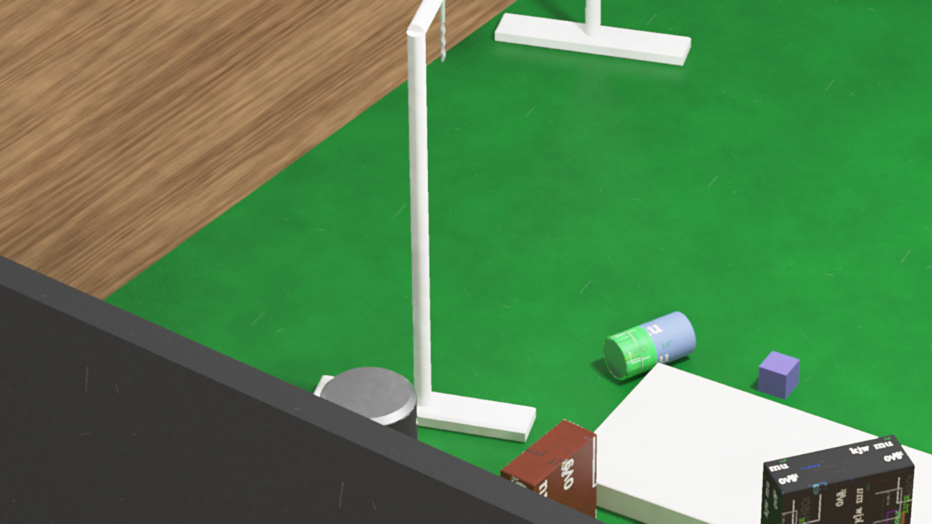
| distance from point [289, 107] to the battery at [649, 346] | 1.52 metres. |
| point [177, 146] vs point [423, 367] farther | Point [177, 146]. |
| the block at [778, 375] to point [177, 146] straight line | 1.53 metres. |
| range point [908, 92] to point [423, 367] | 0.59 metres. |
| point [609, 40] camera depth | 3.12 metres. |
| depth to the battery at [649, 346] | 2.75 metres. |
| the block at [778, 375] depth value | 2.73 metres. |
